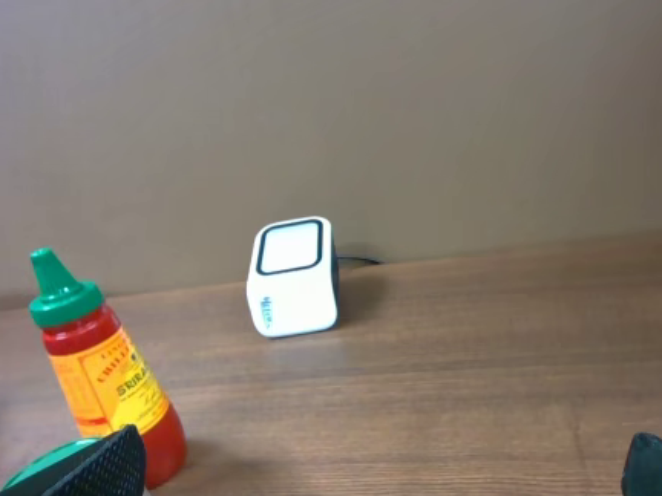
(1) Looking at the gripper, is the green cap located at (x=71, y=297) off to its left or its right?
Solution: left
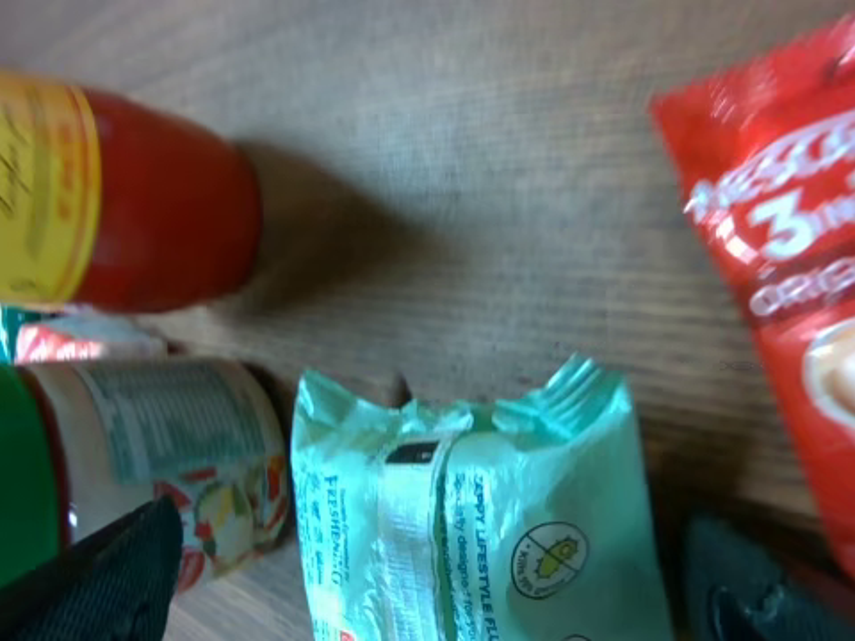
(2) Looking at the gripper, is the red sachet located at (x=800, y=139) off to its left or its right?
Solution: right
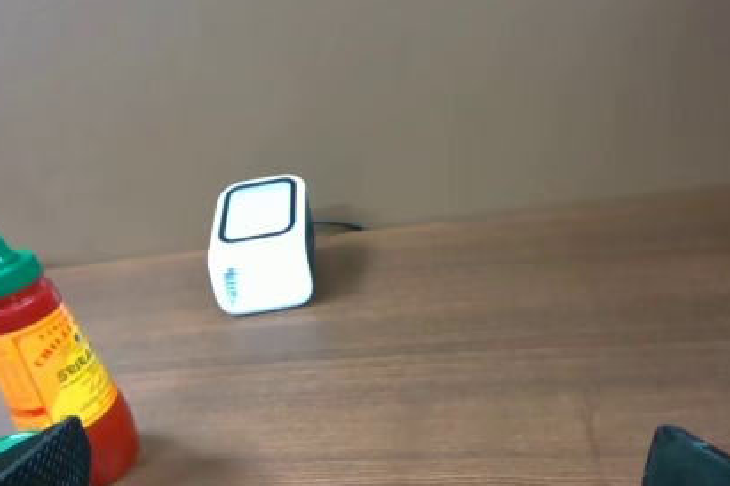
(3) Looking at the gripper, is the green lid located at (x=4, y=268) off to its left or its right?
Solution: left
